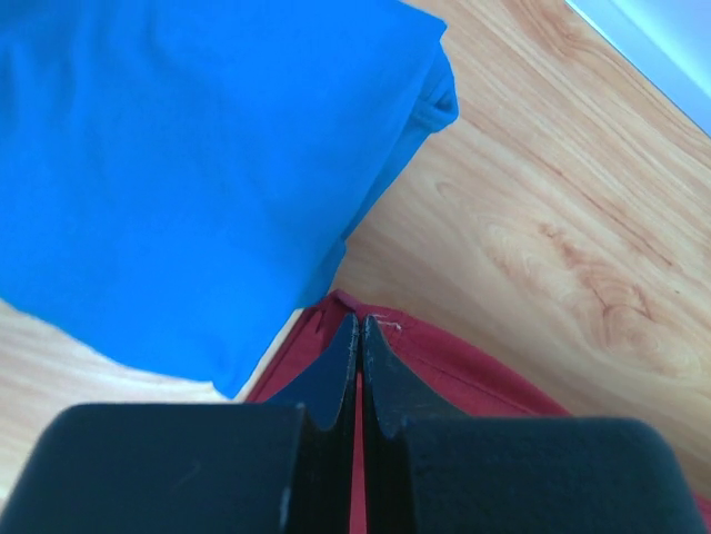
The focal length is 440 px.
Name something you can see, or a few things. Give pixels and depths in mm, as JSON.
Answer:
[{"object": "teal-blue t-shirt", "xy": [190, 156], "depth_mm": 190}]

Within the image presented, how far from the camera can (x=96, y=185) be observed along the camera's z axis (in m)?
0.184

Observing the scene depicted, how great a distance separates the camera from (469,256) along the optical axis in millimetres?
296

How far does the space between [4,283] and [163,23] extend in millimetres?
134

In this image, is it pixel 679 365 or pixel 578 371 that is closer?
pixel 578 371

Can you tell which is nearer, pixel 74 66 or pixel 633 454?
pixel 633 454

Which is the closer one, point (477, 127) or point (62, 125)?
point (62, 125)

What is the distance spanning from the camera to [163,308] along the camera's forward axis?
20.2cm

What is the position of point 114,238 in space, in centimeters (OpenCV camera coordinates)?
(-10.9, -1.4, 18.9)

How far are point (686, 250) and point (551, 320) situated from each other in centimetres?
13.0

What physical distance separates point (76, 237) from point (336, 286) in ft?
0.469

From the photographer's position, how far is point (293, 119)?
0.199 metres

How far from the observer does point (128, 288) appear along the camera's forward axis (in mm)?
196

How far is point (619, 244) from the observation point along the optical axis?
0.324 metres

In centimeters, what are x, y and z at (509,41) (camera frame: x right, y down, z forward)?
(9.6, -15.0, 28.2)

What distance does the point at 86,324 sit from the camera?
199 millimetres

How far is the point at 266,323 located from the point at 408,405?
0.499 feet

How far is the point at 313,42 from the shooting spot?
196mm
